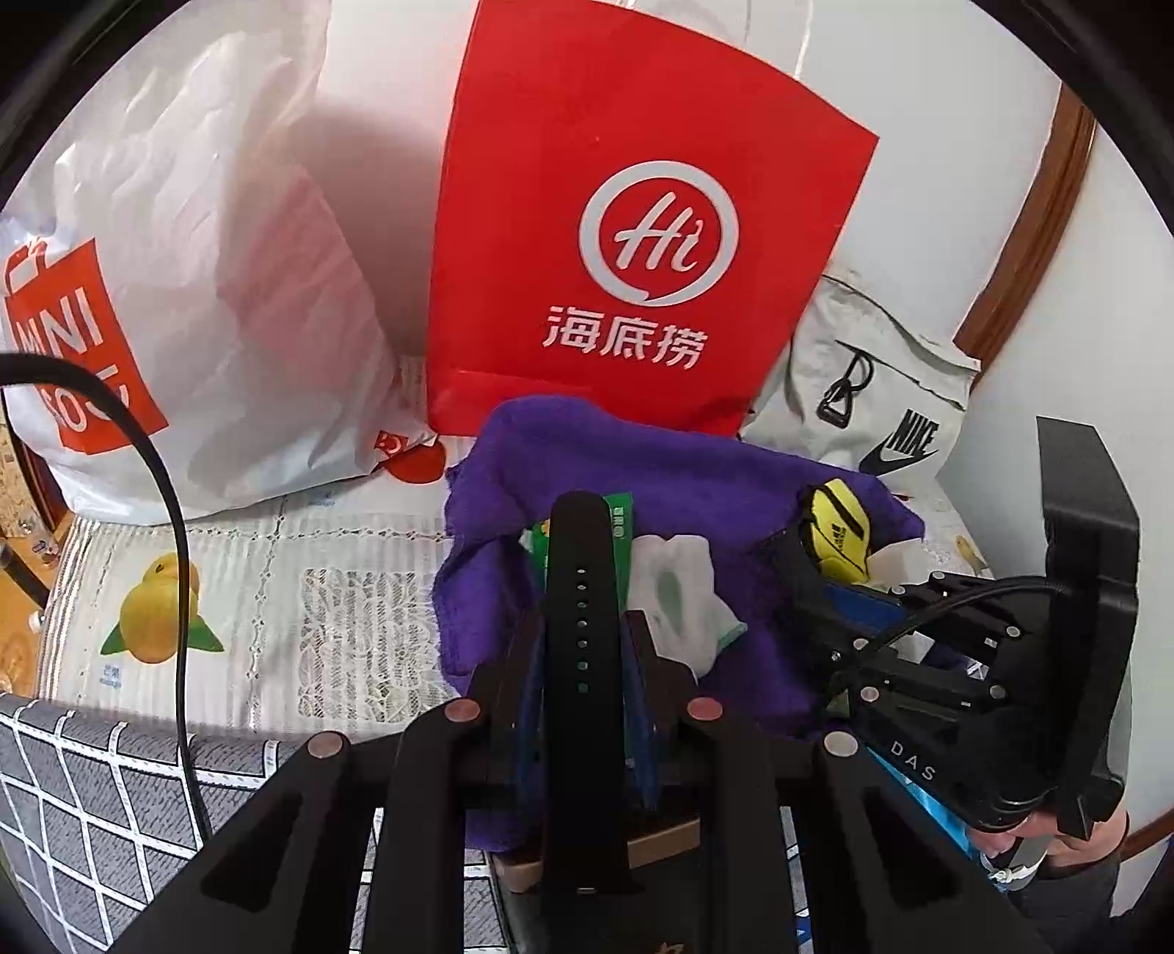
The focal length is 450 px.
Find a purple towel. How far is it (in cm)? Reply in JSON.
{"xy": [698, 470], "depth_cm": 29.8}
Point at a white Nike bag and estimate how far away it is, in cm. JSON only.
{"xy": [866, 397], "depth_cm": 30.3}
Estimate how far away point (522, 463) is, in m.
0.25
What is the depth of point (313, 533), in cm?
21.4
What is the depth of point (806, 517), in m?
0.28
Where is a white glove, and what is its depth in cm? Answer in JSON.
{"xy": [683, 595], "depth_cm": 21.0}
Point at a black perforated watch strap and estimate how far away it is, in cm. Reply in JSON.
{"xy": [584, 588], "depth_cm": 12.8}
